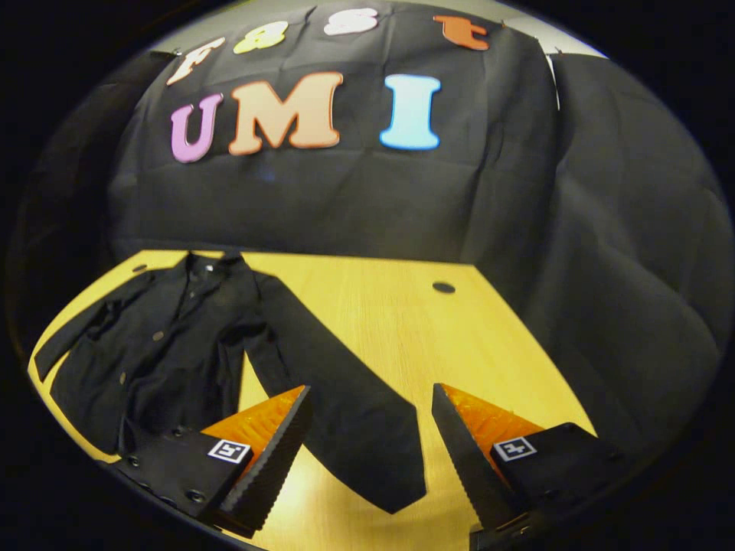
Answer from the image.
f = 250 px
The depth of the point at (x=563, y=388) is 25.3 centimetres.
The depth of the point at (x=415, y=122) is 57.6 centimetres.
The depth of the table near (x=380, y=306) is 44.1 centimetres.
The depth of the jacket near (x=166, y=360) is 26.3 centimetres.
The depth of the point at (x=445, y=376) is 29.0 centimetres.
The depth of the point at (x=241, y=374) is 27.0 centimetres.
